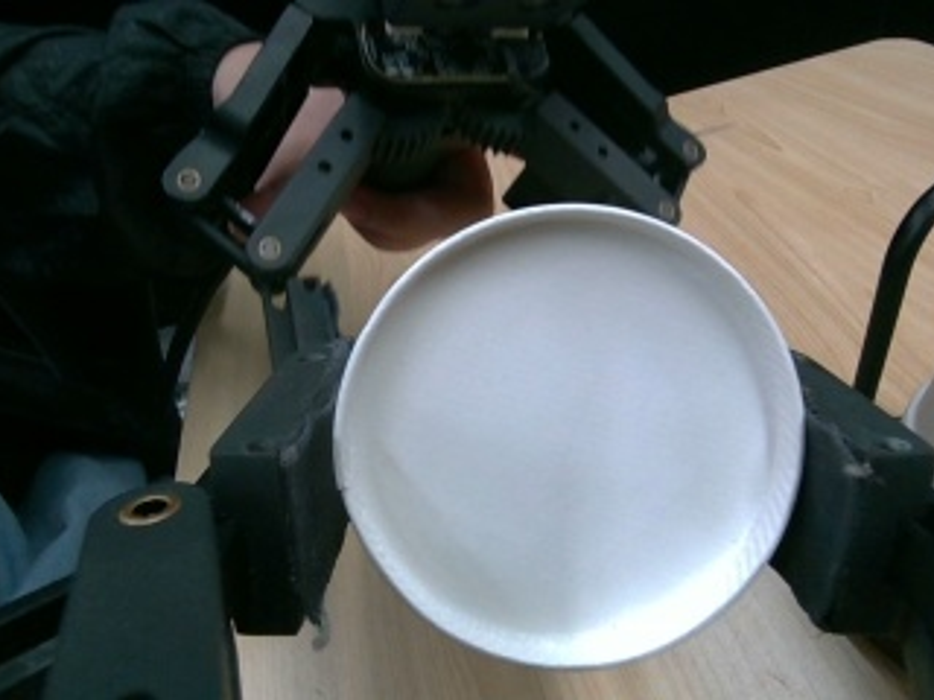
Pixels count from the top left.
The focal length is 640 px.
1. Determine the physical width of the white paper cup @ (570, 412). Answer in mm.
57mm.
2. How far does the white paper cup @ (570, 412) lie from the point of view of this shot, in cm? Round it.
8cm.
